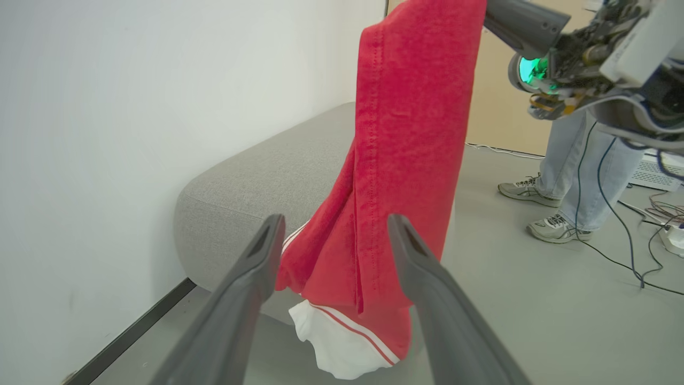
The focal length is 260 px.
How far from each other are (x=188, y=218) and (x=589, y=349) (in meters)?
0.928

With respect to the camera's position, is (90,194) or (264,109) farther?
(264,109)

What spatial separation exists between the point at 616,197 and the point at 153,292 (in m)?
1.351

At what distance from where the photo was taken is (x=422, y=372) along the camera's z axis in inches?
20.33

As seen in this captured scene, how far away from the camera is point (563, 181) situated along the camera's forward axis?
1004 millimetres

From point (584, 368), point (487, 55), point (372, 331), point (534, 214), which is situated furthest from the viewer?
point (487, 55)

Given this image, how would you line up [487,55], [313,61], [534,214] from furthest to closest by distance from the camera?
[487,55]
[534,214]
[313,61]

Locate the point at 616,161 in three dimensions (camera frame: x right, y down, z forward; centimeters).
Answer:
(86.3, -7.1, 77.3)

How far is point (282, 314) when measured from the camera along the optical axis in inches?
18.22

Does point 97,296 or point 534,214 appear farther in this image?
point 534,214

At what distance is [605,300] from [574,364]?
288 millimetres

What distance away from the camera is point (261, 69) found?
2.241 ft

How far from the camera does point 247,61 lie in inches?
25.09

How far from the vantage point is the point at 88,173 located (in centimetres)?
39.6

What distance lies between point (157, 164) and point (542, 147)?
74.16 inches

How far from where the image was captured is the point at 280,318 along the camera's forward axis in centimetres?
47.2

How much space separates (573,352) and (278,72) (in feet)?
3.366

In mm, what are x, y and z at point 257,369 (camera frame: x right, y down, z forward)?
(-167, 371, 509)

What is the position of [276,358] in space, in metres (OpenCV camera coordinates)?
(-0.134, 0.361, 0.530)

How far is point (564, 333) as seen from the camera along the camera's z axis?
60.9 cm

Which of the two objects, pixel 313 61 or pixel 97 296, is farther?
pixel 313 61

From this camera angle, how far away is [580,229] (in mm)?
899

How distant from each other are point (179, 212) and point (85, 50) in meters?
0.285
